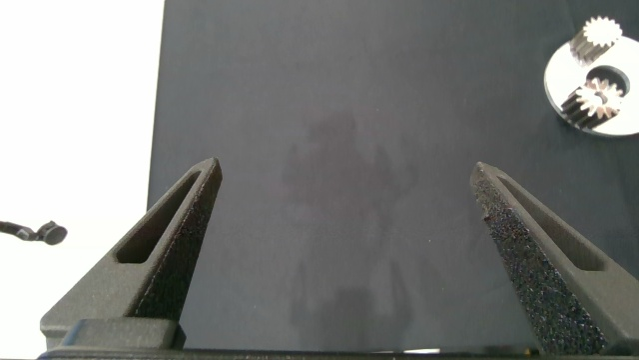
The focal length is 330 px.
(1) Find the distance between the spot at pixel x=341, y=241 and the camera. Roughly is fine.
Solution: 39 cm from the camera.
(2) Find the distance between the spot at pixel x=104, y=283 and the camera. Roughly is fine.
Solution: 7 cm from the camera.
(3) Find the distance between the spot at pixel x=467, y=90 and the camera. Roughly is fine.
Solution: 42 cm from the camera.
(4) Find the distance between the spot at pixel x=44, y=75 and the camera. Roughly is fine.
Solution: 49 cm from the camera.
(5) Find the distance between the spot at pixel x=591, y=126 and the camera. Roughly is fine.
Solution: 37 cm from the camera.
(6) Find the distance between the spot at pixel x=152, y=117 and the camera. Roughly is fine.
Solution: 45 cm from the camera.
